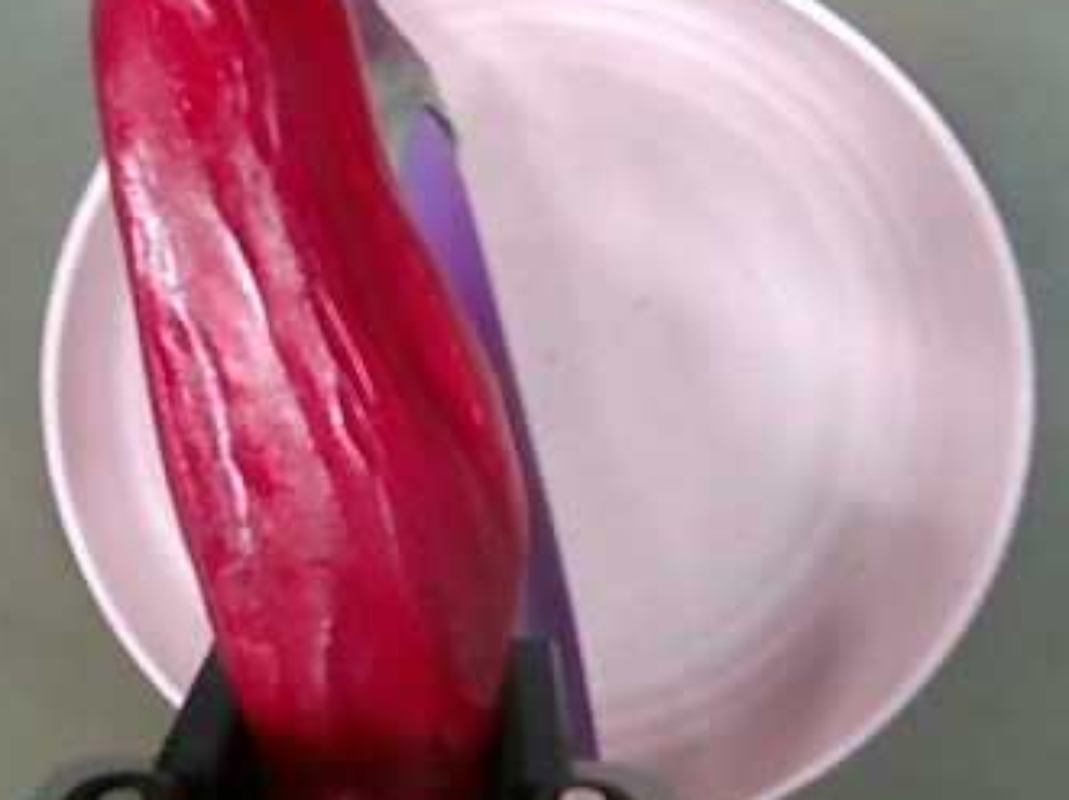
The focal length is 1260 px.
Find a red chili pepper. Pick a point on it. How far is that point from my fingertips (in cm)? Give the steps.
Where the fingertips would meet: pixel (381, 757), depth ≈ 16.4 cm
Red chili pepper: pixel (338, 455), depth ≈ 12.2 cm
Ahead = object depth - fingertip depth = 12.2 - 16.4 = -4.2 cm
Right of the fingertips ≈ -0.2 cm
Down from the fingertips ≈ -4.6 cm
Total distance = √(ahead² + right² + down²) = √((-4.2)² + (-0.2)² + (-4.6)²) = 6.2 cm
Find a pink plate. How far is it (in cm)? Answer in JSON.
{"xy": [762, 302], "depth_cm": 26.1}
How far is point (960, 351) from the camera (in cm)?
25.0
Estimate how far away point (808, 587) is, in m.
0.271
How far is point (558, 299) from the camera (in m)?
0.265
